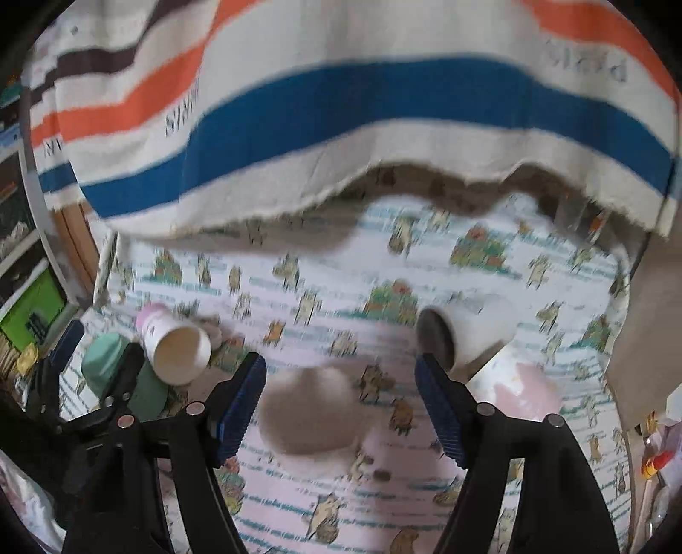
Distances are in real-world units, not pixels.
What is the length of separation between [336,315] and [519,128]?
12.67 inches

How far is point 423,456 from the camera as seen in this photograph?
0.691 feet

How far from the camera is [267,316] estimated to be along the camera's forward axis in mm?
363

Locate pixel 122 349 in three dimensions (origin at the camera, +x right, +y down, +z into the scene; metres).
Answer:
(-0.230, 0.065, 0.198)

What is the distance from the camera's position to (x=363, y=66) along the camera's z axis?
162 millimetres

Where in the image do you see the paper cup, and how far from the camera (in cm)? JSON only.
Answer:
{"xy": [177, 345], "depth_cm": 29.5}

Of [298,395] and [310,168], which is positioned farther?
[298,395]

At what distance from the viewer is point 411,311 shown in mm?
354

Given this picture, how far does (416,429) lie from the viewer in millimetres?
235

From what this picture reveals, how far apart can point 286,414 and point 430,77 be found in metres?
0.353

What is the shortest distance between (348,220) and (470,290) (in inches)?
7.37

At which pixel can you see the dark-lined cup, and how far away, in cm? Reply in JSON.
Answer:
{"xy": [464, 332], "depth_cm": 24.3}

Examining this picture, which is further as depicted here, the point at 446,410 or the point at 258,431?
the point at 258,431

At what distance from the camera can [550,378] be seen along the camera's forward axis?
281 mm

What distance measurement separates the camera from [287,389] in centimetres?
27.5

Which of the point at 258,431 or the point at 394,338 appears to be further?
the point at 394,338

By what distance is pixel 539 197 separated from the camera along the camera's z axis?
0.320 metres

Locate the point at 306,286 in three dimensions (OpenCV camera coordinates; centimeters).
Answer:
(-4.9, -0.2, 37.1)

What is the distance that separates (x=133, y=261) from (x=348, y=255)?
1.415 feet
